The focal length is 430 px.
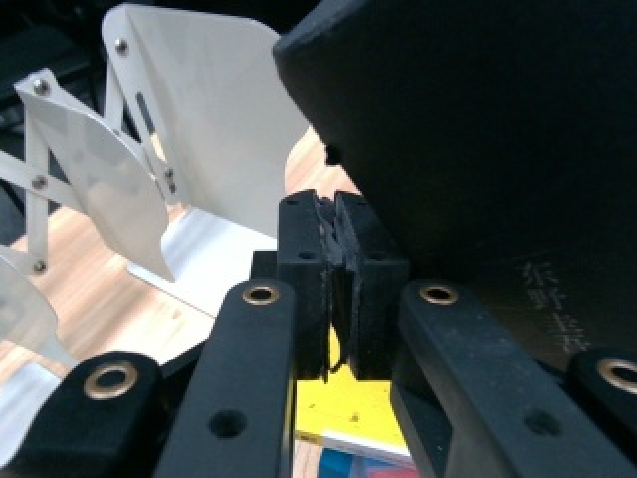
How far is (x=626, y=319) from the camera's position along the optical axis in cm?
7.7

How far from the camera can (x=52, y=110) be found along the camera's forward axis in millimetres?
230

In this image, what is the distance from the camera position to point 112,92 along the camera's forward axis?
0.28 metres

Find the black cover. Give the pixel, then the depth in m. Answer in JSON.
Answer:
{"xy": [520, 128], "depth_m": 0.074}

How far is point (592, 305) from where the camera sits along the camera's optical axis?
0.08 metres

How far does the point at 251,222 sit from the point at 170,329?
107 mm

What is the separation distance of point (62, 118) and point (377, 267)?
0.730 feet

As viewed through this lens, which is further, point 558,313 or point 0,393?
point 0,393

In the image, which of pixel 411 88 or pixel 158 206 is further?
pixel 158 206

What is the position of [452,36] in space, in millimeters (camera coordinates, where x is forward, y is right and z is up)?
(68, 21, 32)

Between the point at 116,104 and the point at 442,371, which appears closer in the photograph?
the point at 442,371

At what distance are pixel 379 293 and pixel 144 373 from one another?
1.81 inches

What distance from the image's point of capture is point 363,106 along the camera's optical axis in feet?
0.26

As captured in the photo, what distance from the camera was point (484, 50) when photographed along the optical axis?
6.8cm

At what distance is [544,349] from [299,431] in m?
0.13

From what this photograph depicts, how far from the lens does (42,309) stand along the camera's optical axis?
20.7 centimetres

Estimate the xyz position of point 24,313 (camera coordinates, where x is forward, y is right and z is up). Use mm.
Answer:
(217, -155, -39)

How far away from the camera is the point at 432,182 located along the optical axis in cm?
8.4
